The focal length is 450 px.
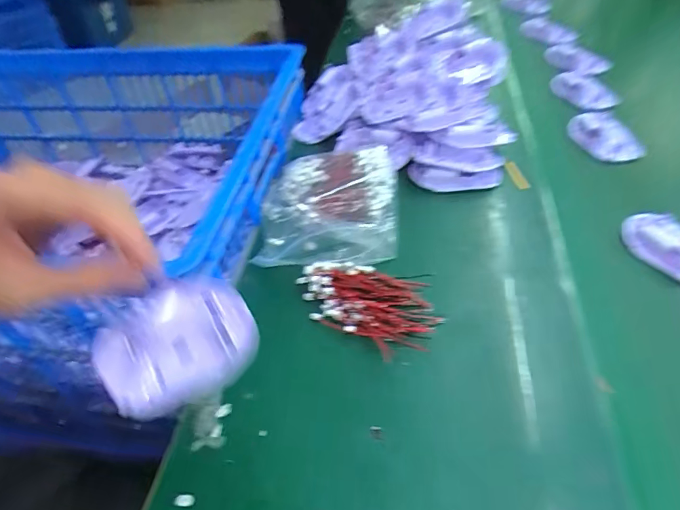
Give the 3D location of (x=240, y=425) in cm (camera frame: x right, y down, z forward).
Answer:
(-7.3, 12.5, 32.9)

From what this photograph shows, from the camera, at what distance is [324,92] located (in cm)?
64.1

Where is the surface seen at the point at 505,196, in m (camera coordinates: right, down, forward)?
(0.178, -0.062, 0.482)

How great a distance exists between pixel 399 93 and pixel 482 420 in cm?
40.1

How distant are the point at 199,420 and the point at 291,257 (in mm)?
166

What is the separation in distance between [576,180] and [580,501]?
1.189 ft

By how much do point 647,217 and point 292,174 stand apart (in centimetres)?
35.5

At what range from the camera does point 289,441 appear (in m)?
0.32

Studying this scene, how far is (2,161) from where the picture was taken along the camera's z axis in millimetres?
802

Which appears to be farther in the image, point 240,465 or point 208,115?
point 208,115

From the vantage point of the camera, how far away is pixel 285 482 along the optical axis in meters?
0.30

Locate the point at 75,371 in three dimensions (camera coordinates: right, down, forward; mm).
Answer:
(-295, 130, 497)

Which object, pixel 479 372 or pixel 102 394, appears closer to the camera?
pixel 479 372

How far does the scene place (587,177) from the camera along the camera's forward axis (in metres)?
0.51

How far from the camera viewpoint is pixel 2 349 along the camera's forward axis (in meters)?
0.48

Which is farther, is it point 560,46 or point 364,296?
point 560,46

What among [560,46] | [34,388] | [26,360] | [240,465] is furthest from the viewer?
[560,46]

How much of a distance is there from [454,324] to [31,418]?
602 millimetres

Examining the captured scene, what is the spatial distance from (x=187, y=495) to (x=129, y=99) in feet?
2.07

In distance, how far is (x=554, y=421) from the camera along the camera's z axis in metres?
0.31

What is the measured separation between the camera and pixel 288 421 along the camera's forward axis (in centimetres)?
33.0

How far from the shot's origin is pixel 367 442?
0.31 m

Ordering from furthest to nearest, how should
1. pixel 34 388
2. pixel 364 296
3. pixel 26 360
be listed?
pixel 34 388
pixel 26 360
pixel 364 296
